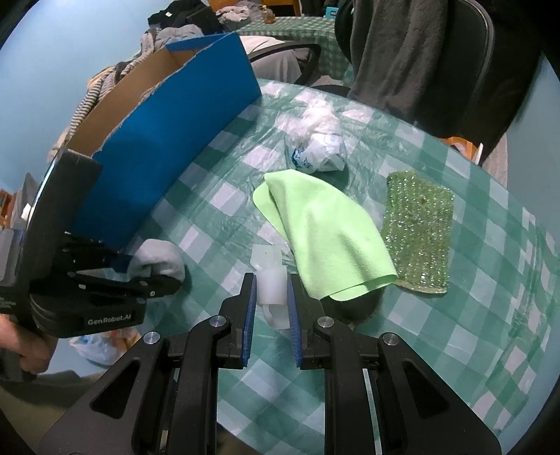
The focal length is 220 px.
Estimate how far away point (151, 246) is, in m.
0.179
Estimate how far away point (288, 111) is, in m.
0.252
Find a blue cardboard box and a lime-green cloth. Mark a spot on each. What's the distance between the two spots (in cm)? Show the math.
Blue cardboard box: at (170, 106), depth ≈ 18.8 cm
Lime-green cloth: at (343, 259), depth ≈ 13.0 cm
Gap in the image plane ≈ 21.6 cm
Depth gap = 18.8 − 13.0 = 5.8 cm
Total distance = √(gap in the image plane² + depth gap²) = √(21.6² + 5.8²) = 22.4 cm
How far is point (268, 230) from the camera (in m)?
0.202
